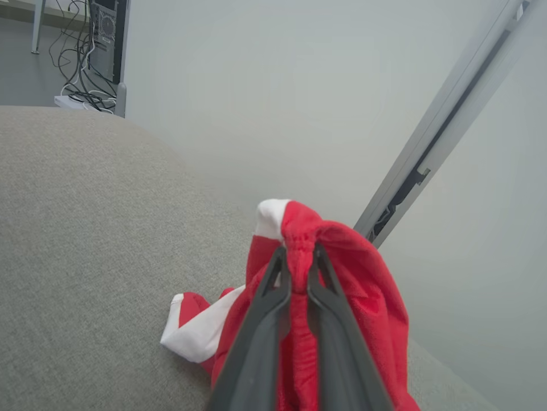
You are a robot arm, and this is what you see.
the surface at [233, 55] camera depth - 73.8 cm
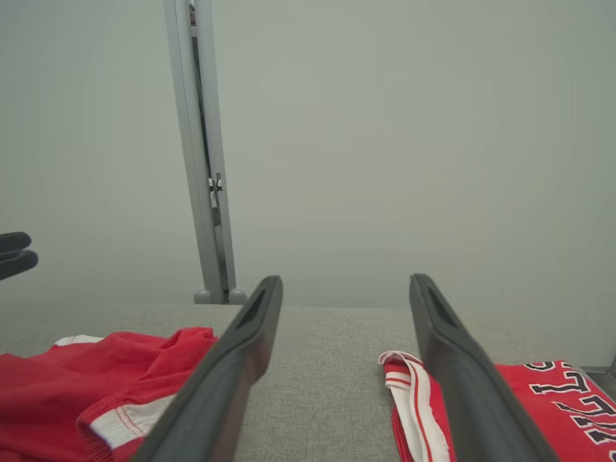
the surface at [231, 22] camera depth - 57.9 cm
